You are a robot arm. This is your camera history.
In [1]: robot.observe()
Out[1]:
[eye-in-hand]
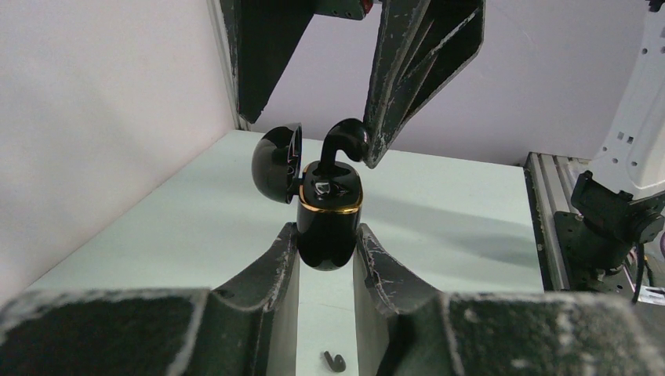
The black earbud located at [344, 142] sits 0.137 metres from the camera.
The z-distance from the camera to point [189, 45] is 0.731 metres.
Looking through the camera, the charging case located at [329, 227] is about 0.114 metres away.
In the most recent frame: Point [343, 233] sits 0.117 metres from the camera.
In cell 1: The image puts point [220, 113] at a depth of 0.866 metres.
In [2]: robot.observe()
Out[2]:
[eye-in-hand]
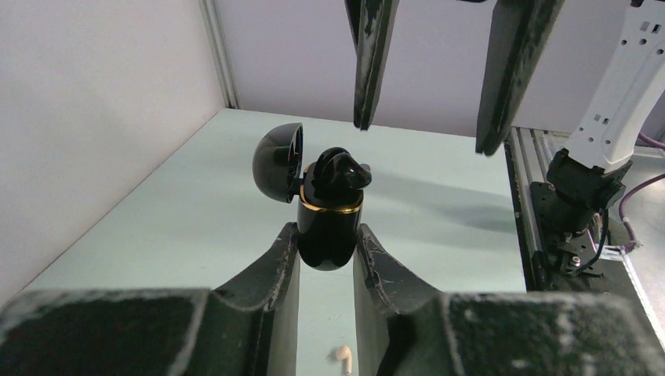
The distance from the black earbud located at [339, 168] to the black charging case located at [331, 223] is 0.019 metres.
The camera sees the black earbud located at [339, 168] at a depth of 0.114 metres.
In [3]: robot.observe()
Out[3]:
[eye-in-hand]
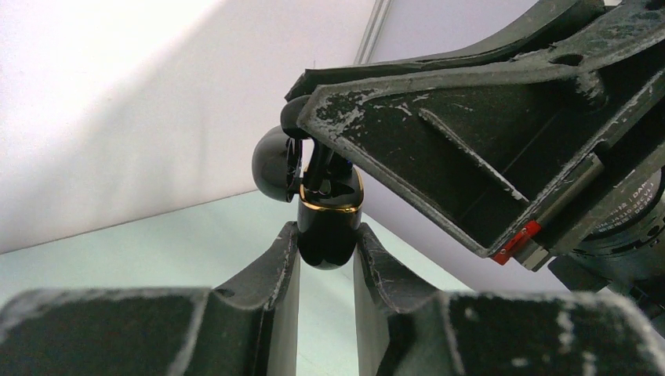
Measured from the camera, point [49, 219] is 0.504 metres away.
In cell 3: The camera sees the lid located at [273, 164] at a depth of 0.141 metres.
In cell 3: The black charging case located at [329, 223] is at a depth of 0.124 metres.
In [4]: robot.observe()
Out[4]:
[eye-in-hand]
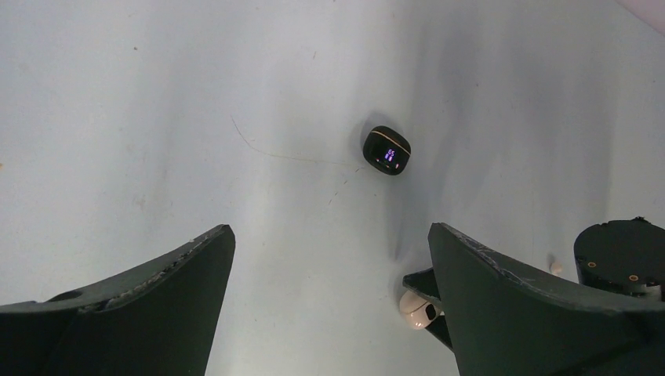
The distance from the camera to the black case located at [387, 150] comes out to 0.358 metres.
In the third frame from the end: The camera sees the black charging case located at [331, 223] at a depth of 0.116 metres.
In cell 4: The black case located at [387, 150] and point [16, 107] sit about 0.313 metres from each other.
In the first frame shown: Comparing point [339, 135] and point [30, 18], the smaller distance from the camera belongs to point [339, 135].
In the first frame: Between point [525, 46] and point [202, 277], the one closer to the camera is point [202, 277].
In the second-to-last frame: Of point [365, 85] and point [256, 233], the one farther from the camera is point [256, 233].
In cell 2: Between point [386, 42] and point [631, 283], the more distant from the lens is point [631, 283].
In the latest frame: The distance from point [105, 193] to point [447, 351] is 0.408 metres.
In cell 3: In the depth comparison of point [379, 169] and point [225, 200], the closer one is point [379, 169].
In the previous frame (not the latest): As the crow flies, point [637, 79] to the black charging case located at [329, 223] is 0.109 metres.
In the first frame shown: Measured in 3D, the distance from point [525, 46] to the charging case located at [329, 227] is 0.690 metres.
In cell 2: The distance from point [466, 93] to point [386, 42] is 0.742 metres.
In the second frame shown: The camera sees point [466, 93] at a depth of 0.766 metres.
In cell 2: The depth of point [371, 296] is 0.081 metres.
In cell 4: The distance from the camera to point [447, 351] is 0.416 metres.
